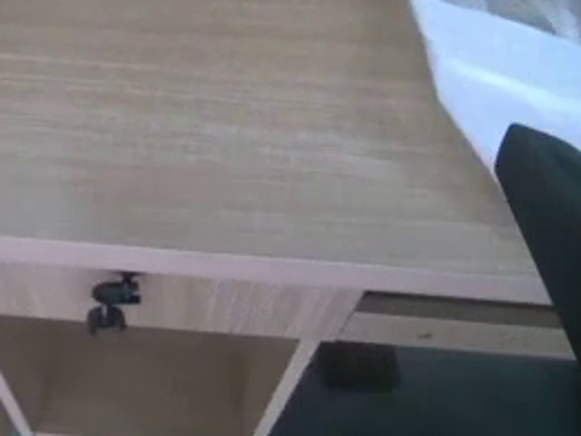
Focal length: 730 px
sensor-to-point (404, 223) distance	423 mm.
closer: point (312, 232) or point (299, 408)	Point (312, 232).
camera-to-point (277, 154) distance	430 mm.
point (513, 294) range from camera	428 mm.
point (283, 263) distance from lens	397 mm.
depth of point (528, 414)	1141 mm.
